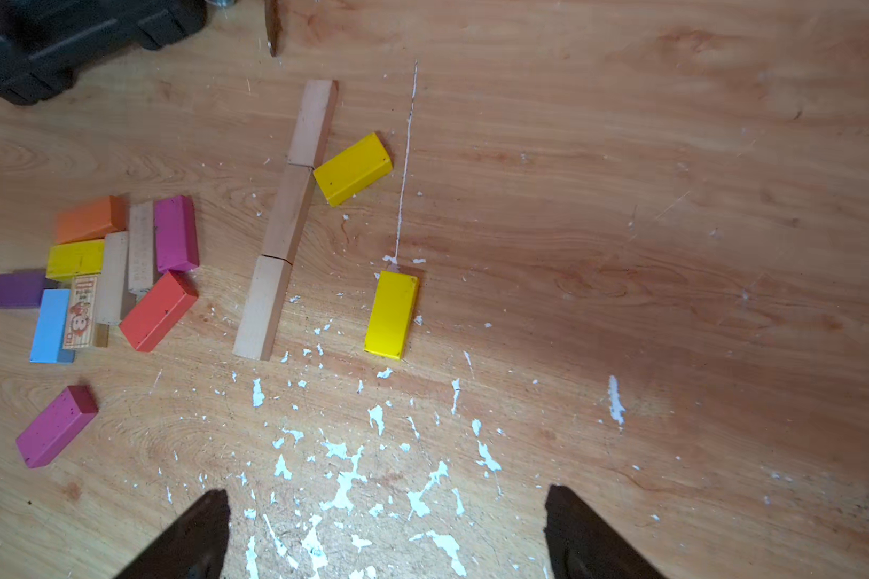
Please work out how wide the lone magenta block is.
(a) 0.6 inches (b) 1.3 inches (c) 0.3 inches
Answer: (b) 1.3 inches
